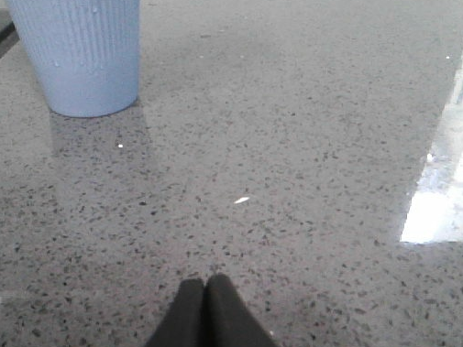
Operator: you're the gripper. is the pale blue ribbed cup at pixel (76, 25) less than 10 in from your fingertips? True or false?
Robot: True.
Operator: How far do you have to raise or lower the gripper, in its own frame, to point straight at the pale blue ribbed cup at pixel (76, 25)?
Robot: 2.7 in up.
